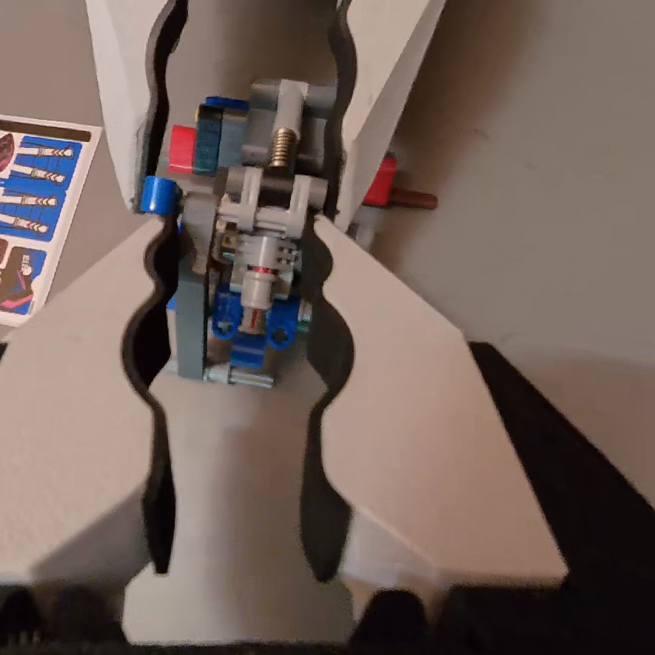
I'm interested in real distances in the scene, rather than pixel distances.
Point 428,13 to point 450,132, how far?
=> 78 millimeters
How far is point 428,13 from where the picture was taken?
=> 133 millimeters
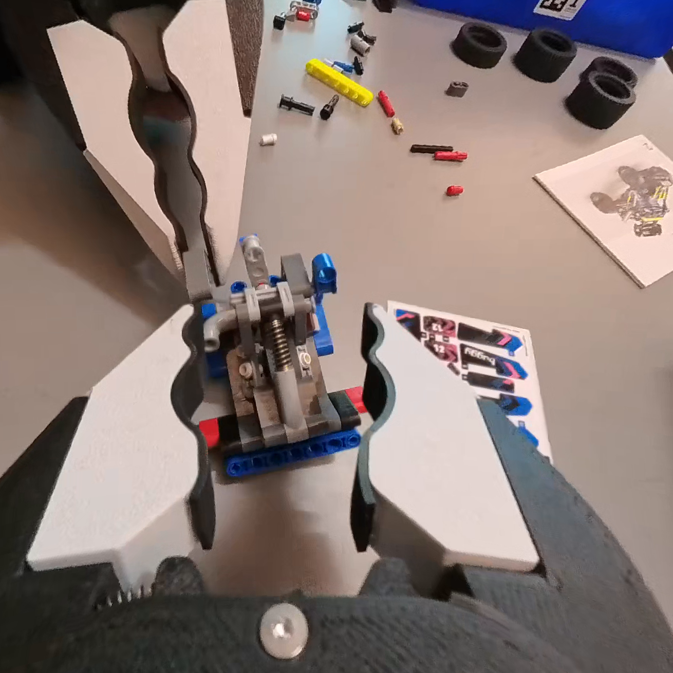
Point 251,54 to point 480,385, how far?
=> 182 millimeters
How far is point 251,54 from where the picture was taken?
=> 152 millimeters
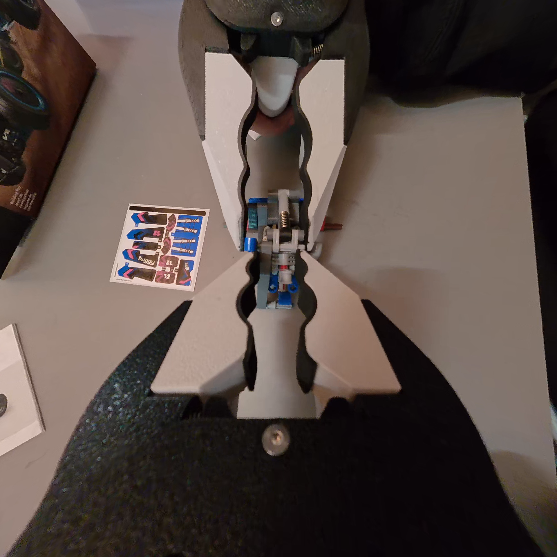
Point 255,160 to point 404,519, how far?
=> 247 millimeters
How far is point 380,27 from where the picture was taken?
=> 175 millimeters
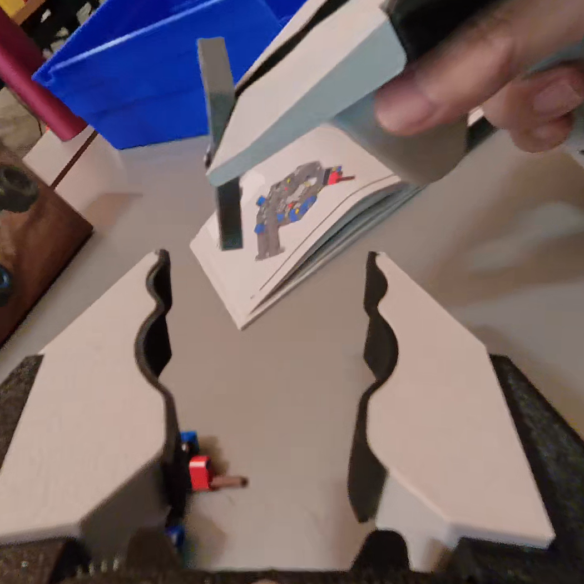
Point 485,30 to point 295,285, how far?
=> 165 millimeters
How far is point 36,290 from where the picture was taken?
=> 373 millimeters
